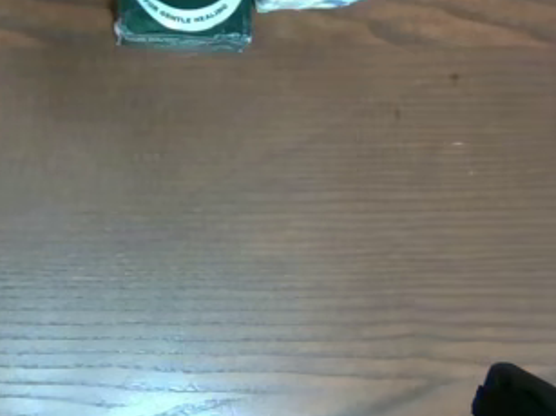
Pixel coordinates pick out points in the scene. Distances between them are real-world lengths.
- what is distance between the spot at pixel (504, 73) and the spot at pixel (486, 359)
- 0.156 m
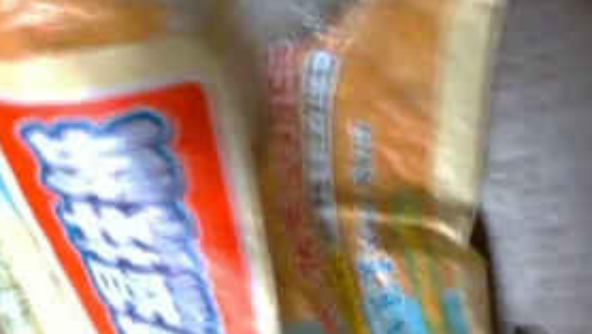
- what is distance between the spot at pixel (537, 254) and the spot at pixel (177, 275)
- 0.082 m
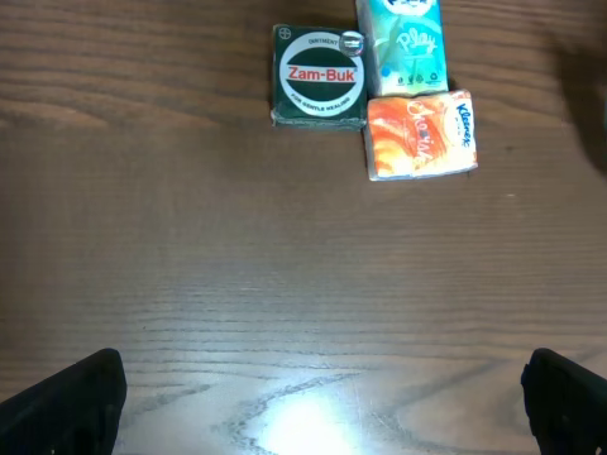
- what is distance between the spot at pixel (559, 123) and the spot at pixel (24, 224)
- 0.395 m
